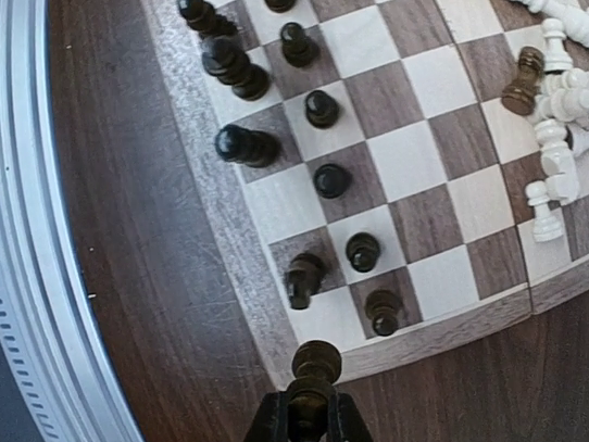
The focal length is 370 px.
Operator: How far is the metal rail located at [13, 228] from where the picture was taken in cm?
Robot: 23 centimetres
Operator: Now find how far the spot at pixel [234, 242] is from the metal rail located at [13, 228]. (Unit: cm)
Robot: 19 centimetres
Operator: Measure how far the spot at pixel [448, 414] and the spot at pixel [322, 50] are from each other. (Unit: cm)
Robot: 22 centimetres
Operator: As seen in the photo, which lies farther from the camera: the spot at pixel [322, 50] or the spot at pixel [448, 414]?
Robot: the spot at pixel [448, 414]
